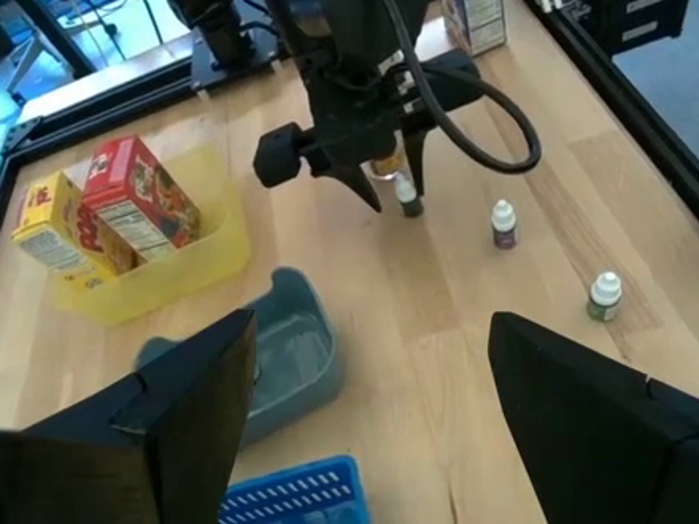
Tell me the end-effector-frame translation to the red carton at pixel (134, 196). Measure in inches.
6.9 to the left, 2.3 down, 13.1 forward
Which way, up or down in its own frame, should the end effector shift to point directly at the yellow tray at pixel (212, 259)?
down
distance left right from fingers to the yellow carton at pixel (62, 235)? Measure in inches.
9.3 to the left
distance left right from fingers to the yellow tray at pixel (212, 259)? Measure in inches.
4.5 to the left
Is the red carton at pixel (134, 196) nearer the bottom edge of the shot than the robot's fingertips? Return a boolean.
False
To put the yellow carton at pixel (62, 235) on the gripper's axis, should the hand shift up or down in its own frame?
down
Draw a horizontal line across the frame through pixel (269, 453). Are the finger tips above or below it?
Above
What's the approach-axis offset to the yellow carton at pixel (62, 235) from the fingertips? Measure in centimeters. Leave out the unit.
32.0
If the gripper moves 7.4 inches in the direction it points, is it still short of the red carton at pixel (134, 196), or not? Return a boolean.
True
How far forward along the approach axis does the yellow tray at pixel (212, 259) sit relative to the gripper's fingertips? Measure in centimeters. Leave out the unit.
33.9
